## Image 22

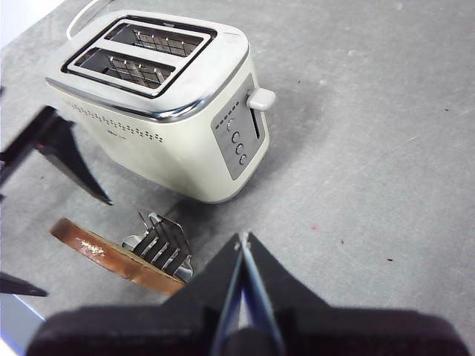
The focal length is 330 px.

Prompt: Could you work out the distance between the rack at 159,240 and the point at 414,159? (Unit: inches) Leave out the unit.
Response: 13.7

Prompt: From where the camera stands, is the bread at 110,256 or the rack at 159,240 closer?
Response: bread

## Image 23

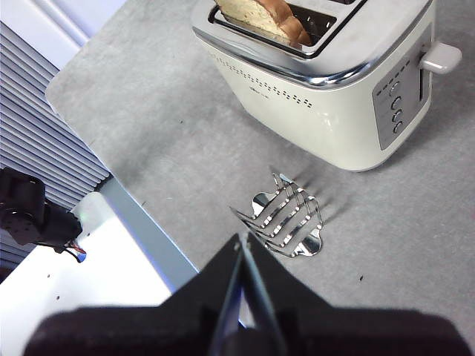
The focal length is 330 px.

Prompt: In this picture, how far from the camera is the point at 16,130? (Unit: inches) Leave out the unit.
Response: 47.0

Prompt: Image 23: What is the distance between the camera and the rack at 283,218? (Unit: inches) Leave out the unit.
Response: 16.9

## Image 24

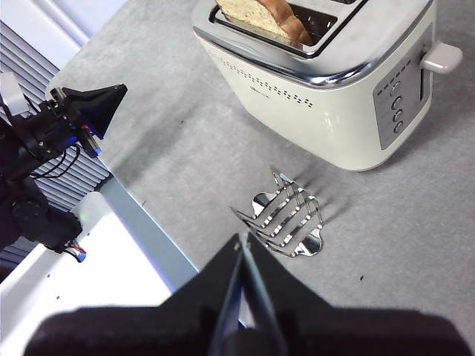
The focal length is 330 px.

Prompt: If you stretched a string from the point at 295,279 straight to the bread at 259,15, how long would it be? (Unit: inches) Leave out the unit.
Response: 11.4

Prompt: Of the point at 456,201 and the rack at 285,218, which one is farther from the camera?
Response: rack at 285,218

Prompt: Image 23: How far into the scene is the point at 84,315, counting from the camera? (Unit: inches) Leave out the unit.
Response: 2.2

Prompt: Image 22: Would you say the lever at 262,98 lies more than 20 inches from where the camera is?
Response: no

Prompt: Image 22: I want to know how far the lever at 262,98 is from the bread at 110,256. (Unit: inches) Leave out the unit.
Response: 8.5

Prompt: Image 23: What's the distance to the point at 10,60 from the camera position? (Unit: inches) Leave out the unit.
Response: 43.3

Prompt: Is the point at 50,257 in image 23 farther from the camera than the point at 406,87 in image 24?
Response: yes

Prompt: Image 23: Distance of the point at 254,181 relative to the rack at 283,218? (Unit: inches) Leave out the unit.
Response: 2.8

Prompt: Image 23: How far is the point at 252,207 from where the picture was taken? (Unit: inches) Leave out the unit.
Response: 17.9

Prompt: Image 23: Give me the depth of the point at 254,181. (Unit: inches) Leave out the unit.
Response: 18.6

